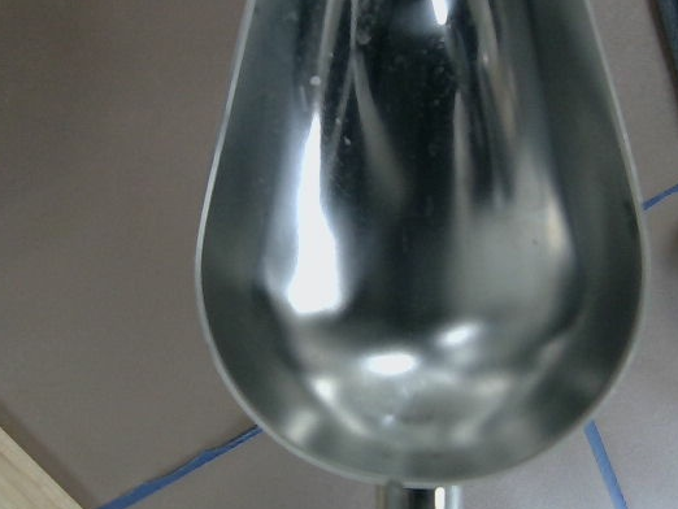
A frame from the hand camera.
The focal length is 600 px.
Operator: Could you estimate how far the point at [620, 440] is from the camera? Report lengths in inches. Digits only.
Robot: 18.8
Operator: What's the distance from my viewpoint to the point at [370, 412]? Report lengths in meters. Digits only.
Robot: 0.137
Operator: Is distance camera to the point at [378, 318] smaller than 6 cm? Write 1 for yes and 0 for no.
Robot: 0
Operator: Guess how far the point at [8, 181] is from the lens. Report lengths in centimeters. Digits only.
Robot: 33.7
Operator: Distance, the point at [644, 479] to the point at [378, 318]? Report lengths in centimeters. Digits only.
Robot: 46.2
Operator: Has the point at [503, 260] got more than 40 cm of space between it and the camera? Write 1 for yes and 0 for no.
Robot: 0
